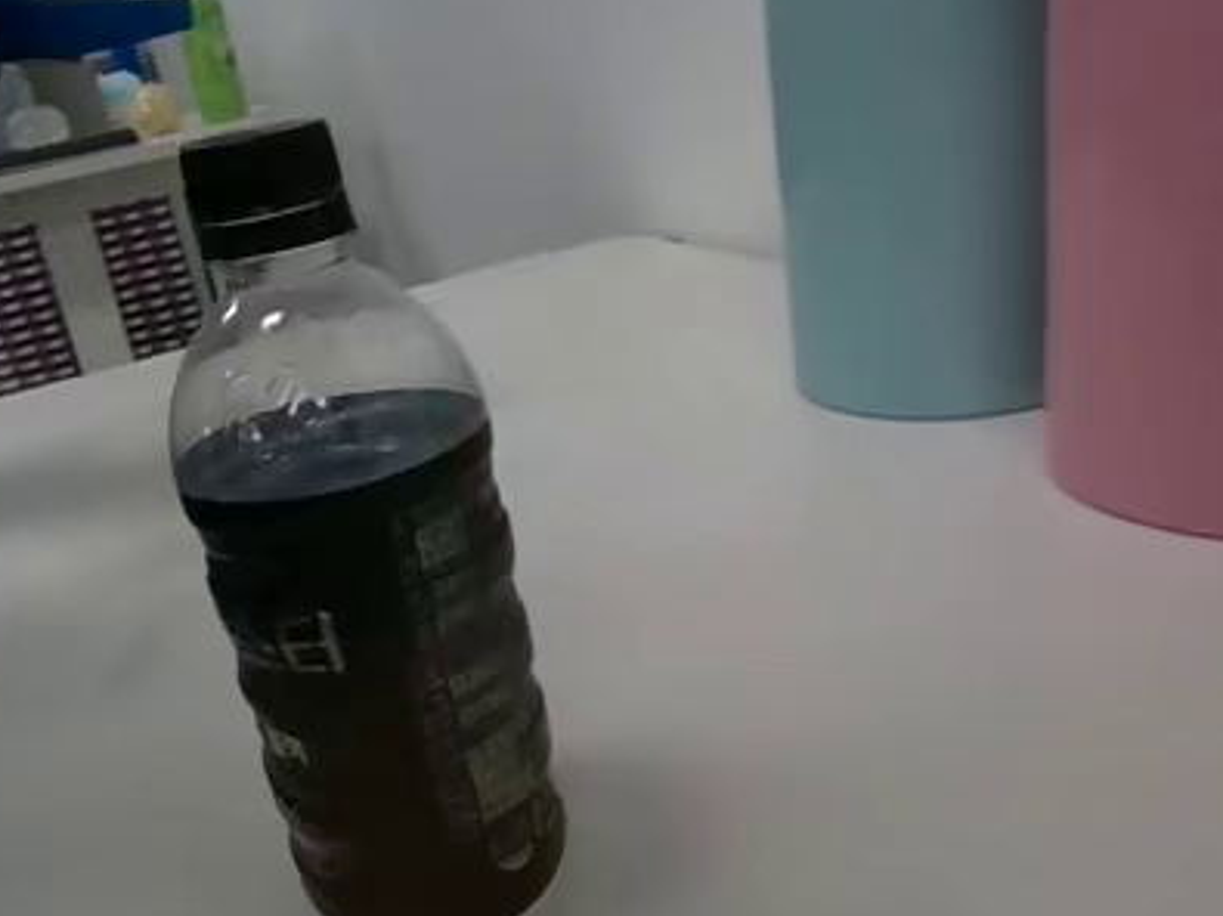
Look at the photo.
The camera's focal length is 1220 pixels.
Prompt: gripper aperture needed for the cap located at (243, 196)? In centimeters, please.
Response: 3 centimeters

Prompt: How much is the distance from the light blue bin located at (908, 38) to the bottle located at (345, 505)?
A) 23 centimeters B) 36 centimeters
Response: B

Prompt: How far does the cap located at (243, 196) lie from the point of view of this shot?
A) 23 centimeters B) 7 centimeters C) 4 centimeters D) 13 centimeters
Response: A

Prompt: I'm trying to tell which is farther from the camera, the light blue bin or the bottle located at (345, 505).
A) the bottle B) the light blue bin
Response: B

